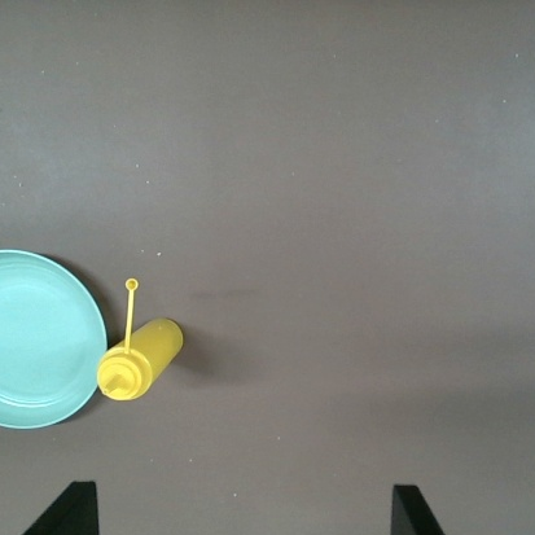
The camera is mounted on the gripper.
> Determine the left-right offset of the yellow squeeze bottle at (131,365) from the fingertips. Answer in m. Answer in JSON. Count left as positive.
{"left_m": 0.112}
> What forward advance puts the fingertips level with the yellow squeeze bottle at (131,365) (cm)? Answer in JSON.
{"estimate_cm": 25.1}
